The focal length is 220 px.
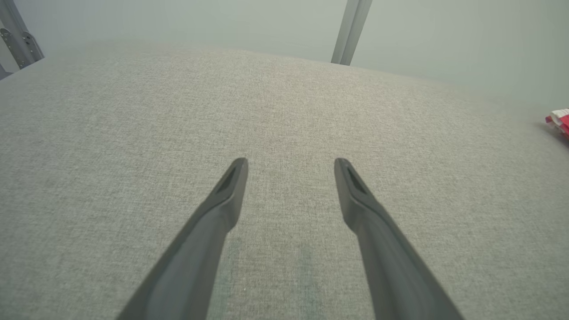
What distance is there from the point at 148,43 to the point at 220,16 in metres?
0.33

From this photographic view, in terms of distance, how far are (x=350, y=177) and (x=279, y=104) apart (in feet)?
0.59

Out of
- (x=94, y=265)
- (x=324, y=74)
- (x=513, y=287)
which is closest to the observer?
(x=94, y=265)

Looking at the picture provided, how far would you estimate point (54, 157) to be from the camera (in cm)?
16.4

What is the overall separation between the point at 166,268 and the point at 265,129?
0.563 feet

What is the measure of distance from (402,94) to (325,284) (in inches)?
11.89

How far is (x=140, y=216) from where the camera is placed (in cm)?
14.3

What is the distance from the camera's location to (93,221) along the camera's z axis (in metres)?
0.14

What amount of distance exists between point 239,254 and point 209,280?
75 millimetres

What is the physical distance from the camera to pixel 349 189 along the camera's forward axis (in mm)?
83

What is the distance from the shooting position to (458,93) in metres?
0.38

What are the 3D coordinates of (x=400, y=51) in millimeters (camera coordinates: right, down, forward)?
(364, -317, 684)

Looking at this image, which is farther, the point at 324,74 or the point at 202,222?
the point at 324,74

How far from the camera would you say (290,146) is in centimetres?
20.7

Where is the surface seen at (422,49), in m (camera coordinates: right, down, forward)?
(0.432, -0.322, 0.674)

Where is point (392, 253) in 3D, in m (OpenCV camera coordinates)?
(0.031, 0.030, 0.062)

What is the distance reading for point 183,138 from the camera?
0.641ft

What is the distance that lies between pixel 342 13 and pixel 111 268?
71.3 centimetres

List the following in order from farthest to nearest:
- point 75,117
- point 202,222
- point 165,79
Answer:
point 165,79, point 75,117, point 202,222

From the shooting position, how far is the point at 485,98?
1.280 ft

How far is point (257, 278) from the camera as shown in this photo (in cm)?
13.1

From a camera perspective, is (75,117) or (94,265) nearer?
(94,265)

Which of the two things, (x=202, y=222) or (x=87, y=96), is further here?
(x=87, y=96)
